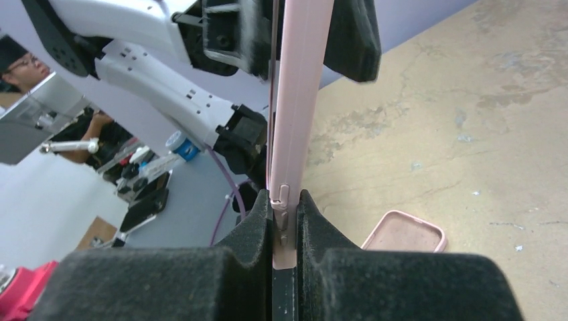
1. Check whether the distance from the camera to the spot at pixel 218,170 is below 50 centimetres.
No
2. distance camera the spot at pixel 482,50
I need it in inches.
17.9 inches
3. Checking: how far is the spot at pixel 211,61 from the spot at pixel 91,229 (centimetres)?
278.7 centimetres
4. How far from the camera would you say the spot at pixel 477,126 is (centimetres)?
37.2 centimetres
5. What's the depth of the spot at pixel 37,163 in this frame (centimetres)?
241.2 centimetres
